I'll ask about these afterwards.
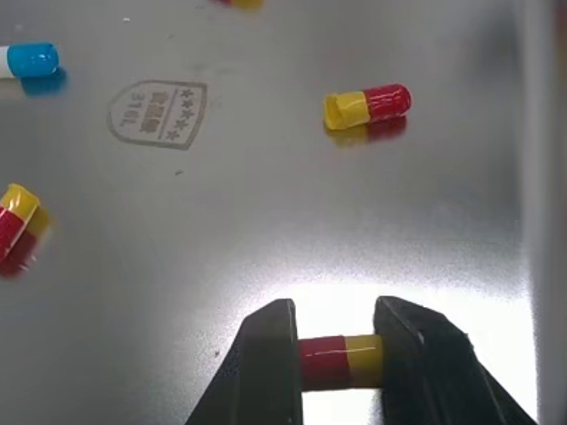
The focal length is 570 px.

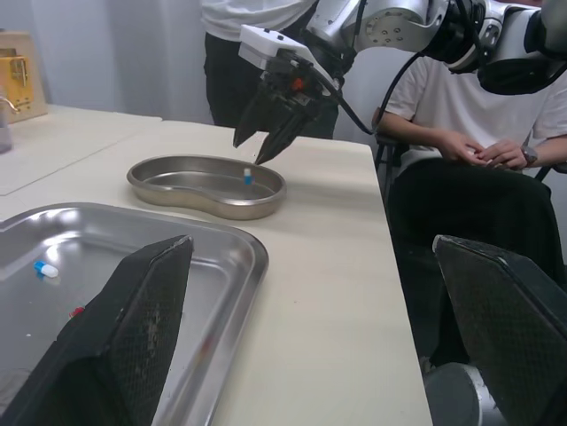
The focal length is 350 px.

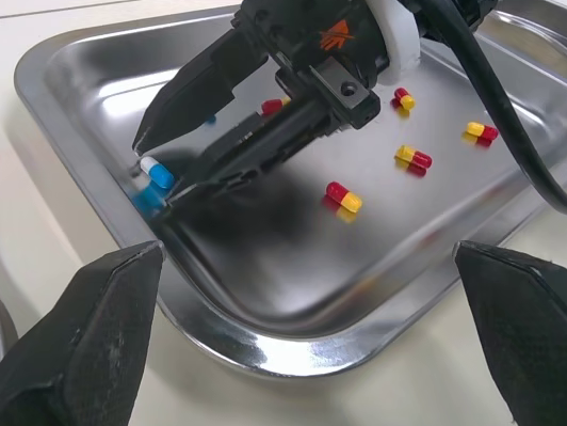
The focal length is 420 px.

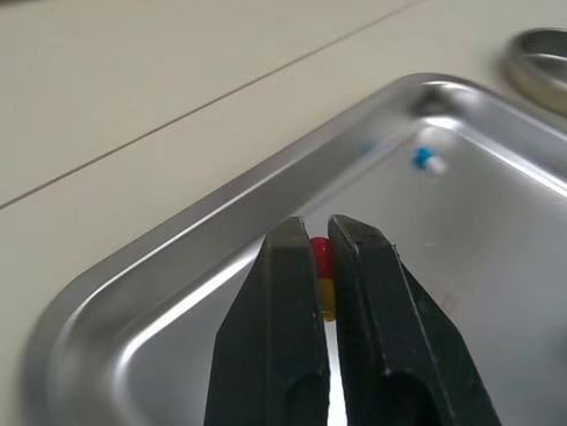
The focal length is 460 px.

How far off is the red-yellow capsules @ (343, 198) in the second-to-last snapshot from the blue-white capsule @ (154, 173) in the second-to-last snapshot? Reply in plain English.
Somewhere around 8.5 cm.
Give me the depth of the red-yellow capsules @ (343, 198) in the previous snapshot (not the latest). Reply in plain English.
I'd estimate 19.2 cm.
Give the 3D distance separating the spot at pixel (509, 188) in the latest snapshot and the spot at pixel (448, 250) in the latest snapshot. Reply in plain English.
approx 7.2 cm
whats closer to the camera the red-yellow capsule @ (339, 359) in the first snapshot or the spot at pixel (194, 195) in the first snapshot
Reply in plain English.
That would be the red-yellow capsule @ (339, 359) in the first snapshot.
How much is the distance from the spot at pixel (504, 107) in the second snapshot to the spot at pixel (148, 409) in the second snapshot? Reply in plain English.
Around 110.5 cm, point to point.
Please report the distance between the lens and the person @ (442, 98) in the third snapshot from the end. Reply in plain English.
It's about 95.9 cm away.
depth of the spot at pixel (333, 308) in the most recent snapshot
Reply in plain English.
I'd say 8.7 cm.
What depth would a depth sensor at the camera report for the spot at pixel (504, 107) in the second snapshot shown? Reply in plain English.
Roughly 92.8 cm.
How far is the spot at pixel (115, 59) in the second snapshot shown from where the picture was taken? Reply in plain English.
Maybe 90.2 cm.
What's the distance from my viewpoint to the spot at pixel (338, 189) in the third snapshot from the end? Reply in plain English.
Roughly 44.2 cm from the viewpoint.
